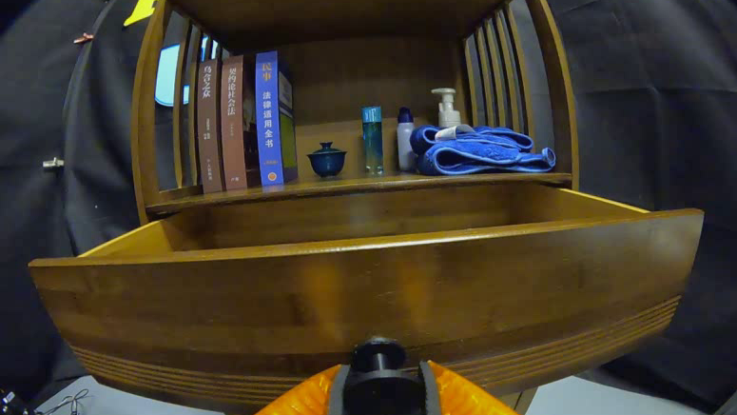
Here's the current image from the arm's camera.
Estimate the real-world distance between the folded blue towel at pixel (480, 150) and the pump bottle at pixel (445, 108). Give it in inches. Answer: ~9.4 in
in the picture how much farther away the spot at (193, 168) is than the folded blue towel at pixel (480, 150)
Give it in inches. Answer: ~3.4 in
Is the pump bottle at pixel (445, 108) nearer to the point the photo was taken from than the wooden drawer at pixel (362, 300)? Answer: No
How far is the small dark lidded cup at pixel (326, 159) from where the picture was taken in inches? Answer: ~21.4 in
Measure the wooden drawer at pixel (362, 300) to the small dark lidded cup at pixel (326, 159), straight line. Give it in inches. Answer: ~17.3 in
